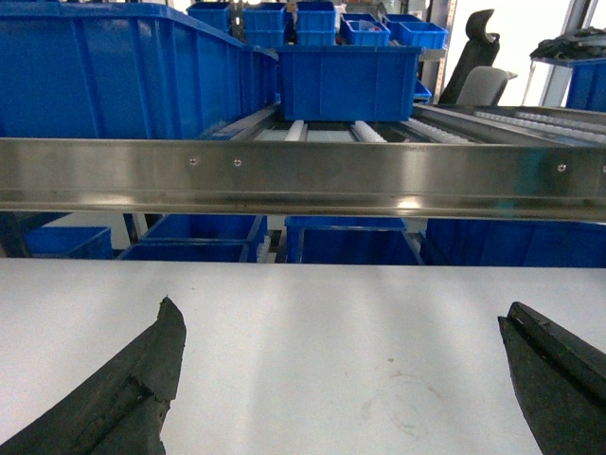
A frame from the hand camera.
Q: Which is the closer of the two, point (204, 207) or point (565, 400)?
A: In the depth comparison of point (204, 207) and point (565, 400), the closer one is point (565, 400).
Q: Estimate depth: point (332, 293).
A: The picture puts point (332, 293) at a depth of 20.3 in.
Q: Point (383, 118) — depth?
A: Measured from the camera, point (383, 118) is 36.6 in away.
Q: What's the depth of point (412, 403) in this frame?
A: Point (412, 403) has a depth from the camera of 14.4 in.
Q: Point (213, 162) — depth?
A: Point (213, 162) appears at a camera distance of 19.3 in.
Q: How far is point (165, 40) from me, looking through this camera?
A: Along the camera's viewing axis, point (165, 40) is 18.1 in out.
